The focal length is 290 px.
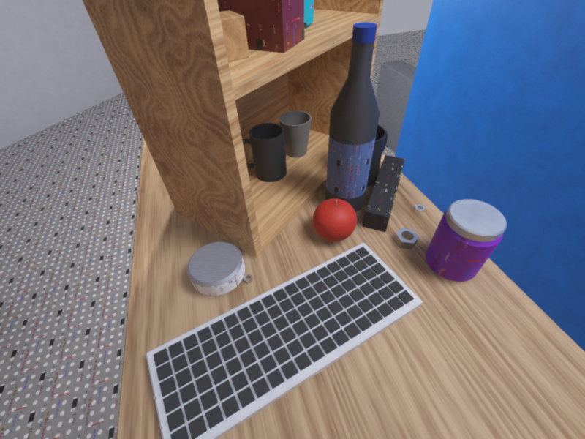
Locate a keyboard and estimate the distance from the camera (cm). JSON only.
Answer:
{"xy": [273, 344], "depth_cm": 37.0}

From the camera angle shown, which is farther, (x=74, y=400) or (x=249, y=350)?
(x=74, y=400)

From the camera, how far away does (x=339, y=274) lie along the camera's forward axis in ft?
1.443

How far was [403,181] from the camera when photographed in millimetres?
621

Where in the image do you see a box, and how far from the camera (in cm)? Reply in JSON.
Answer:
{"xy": [383, 194], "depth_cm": 53.3}

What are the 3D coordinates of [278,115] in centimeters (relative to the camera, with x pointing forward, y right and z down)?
(73.6, -3.4, -26.6)

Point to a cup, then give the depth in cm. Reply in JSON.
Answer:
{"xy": [295, 132], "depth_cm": 61.9}

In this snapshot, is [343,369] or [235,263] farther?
[235,263]

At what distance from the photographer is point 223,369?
0.350m

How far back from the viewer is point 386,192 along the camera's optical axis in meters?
0.536

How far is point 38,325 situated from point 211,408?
162.0cm

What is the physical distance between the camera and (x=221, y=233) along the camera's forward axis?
516 millimetres

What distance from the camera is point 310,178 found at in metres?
0.617

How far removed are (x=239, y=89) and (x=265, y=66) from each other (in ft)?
0.181

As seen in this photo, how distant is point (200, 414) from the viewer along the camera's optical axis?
32.1 cm

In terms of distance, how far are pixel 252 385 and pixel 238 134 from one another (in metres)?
0.294

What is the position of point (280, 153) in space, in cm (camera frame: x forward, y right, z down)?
(57.4, -2.4, -13.2)

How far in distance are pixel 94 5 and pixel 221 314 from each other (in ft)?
1.349

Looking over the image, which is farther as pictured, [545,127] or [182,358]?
[545,127]

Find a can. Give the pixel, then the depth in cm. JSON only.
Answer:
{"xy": [216, 268], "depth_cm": 43.4}

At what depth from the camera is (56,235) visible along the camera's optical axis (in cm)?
184.6
